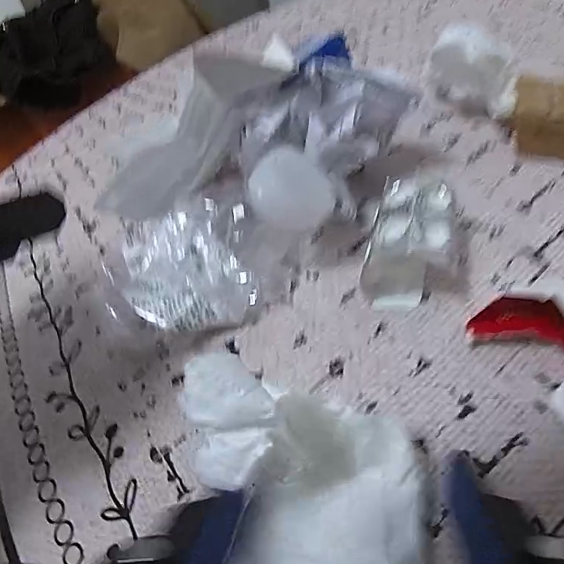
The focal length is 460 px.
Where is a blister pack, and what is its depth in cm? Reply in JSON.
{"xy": [413, 241], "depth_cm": 14.4}
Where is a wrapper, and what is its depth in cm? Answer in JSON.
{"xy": [563, 339], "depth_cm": 13.9}
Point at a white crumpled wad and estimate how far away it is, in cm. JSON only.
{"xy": [331, 541], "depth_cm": 10.3}
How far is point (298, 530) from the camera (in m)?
0.10
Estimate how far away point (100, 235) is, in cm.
24.4
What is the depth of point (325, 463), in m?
0.11
